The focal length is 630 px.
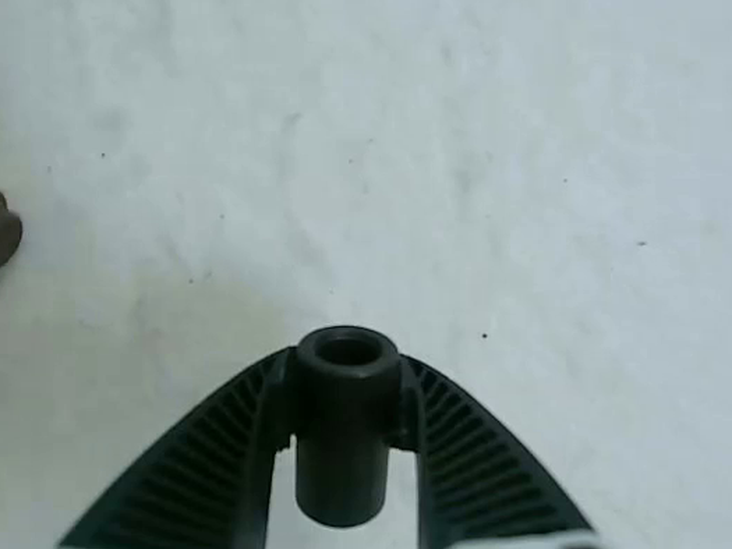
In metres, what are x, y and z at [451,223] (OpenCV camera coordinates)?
(0.023, -0.013, 0.166)

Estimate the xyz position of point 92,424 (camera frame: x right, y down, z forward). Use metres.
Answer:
(-0.068, 0.037, 0.157)

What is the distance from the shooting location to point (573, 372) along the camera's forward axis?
169mm

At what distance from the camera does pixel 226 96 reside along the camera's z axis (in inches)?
6.47

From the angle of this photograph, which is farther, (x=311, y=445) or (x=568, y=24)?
(x=568, y=24)

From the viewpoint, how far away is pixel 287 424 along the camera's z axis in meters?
0.120

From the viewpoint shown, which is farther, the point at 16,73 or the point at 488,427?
the point at 16,73

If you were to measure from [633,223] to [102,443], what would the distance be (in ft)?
0.493

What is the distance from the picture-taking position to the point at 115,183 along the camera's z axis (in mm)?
161

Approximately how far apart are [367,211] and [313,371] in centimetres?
6.1

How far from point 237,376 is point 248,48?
0.297 ft

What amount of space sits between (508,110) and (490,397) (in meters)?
0.077

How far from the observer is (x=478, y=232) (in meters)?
0.167

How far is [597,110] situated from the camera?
0.173 meters

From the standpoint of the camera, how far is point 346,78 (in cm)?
16.7

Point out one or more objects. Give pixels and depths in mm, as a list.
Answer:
- black sleeve (340,434): 118 mm

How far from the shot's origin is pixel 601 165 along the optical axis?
17.2 centimetres

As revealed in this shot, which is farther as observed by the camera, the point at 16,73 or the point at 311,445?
the point at 16,73
